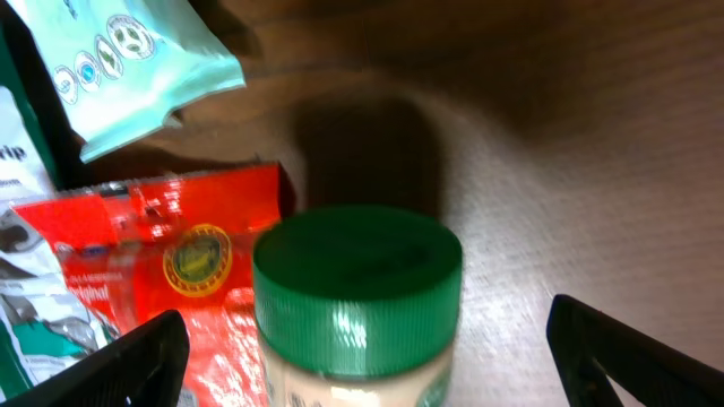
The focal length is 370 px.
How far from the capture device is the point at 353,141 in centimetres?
14.1

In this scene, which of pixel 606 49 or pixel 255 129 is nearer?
pixel 606 49

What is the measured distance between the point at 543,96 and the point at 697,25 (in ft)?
0.141

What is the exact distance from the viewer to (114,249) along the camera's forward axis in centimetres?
15.5

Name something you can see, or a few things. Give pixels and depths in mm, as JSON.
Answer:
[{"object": "green-lidded jar", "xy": [356, 282], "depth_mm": 94}, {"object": "pale green wipes pack", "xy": [125, 57], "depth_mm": 117}]

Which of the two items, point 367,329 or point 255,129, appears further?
point 255,129

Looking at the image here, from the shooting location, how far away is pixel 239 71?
12.7cm

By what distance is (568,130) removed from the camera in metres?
0.122

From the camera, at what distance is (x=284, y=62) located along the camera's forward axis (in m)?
0.138

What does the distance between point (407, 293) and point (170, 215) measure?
10.9 centimetres

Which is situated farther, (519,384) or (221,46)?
(519,384)

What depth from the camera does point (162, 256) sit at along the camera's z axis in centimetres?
14.9

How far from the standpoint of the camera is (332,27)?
12.9 cm

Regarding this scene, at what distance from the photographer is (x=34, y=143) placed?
152 millimetres

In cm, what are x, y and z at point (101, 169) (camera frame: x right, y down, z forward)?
(-12.3, -1.6, 17.3)

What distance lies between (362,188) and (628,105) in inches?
3.68

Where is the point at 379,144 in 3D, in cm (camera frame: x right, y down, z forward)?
(0.8, -2.2, 13.9)

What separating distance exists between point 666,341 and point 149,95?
0.209 metres
